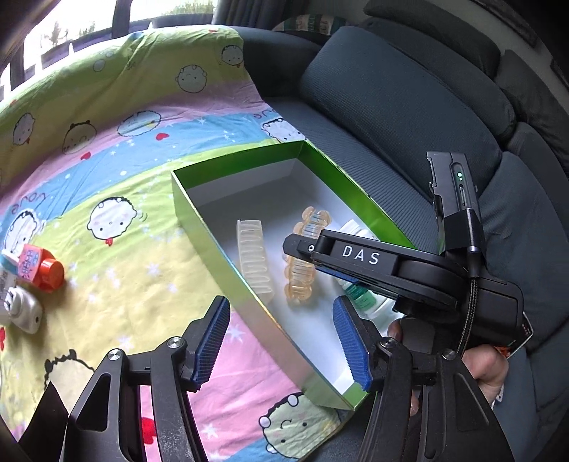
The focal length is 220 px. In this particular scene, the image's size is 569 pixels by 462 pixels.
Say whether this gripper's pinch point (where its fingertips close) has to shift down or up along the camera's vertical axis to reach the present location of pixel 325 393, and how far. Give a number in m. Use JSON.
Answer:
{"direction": "down", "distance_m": 0.081}

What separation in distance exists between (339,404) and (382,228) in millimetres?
218

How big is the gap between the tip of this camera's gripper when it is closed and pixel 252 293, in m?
0.029

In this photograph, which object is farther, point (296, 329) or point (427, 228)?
point (427, 228)

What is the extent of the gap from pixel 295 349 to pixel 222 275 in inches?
3.62

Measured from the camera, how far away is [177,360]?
67mm

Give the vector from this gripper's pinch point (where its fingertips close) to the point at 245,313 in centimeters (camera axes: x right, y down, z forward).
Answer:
(-3.3, 2.8, 5.8)

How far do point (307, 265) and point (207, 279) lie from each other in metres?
0.109

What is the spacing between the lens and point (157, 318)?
0.619 feet

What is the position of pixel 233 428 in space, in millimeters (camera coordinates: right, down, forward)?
(-45, 173, 147)

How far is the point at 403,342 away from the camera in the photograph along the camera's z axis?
0.104 metres

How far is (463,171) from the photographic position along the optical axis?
9.1 cm

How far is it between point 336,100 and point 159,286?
64.5 centimetres

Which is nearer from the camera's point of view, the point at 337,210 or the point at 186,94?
the point at 337,210

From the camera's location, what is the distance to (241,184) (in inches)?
11.43

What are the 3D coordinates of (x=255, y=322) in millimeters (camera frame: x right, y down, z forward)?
(-23, 69, 180)

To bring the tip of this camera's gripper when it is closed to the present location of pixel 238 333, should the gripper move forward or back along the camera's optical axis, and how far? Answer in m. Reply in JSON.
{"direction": "forward", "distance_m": 0.072}

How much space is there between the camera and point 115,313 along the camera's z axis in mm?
175

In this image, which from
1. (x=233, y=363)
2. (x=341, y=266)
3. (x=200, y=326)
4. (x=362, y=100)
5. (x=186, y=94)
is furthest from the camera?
(x=362, y=100)

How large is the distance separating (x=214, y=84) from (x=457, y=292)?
1.951ft

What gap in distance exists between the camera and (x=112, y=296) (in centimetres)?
18.3

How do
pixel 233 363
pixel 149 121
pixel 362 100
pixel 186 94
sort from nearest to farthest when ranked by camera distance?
pixel 233 363 < pixel 149 121 < pixel 186 94 < pixel 362 100

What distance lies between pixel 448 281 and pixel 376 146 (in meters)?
0.583

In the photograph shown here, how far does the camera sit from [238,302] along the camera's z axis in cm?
18.9

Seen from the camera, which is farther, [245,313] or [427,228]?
[427,228]

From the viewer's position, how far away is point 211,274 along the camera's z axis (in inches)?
8.83

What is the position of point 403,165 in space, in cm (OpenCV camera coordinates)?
(33.7, -21.7, 51.9)
